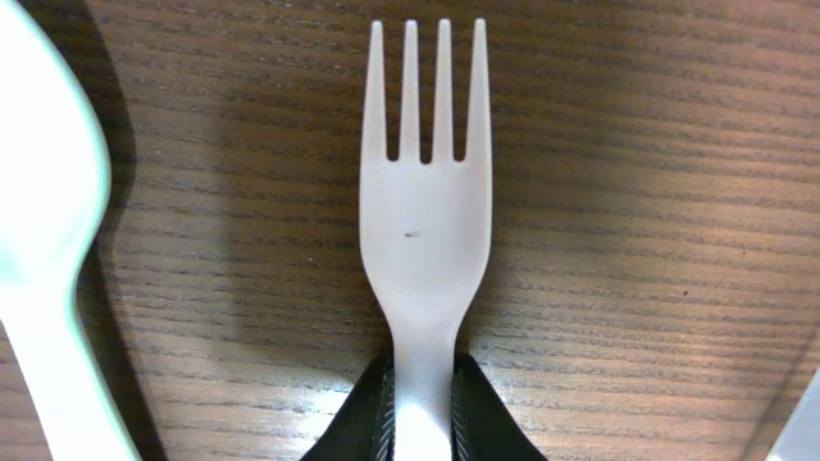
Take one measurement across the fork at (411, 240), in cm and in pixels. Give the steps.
Physical size ≈ 2.6 cm
Endpoints: (360, 240), (490, 240)
Size in the image = 490 − 360 = 130 px
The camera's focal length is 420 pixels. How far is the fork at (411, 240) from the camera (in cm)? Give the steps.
Depth = focal length × physical size / size in the image = 420 × 2.6 / 130 = 8.4 cm
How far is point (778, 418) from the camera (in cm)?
10.9
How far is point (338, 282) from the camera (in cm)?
8.9
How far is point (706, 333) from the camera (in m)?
0.099
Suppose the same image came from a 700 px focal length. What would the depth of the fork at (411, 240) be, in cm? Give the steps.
Depth = focal length × physical size / size in the image = 700 × 2.6 / 130 = 14.0 cm
